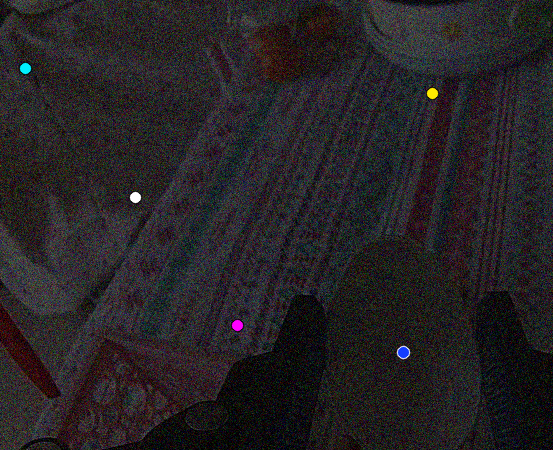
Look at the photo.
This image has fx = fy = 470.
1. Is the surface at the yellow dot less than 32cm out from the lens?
nope
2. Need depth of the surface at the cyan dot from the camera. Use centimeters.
65.3cm
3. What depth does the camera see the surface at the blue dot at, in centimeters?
11.5cm
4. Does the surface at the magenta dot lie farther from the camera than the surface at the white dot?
nope
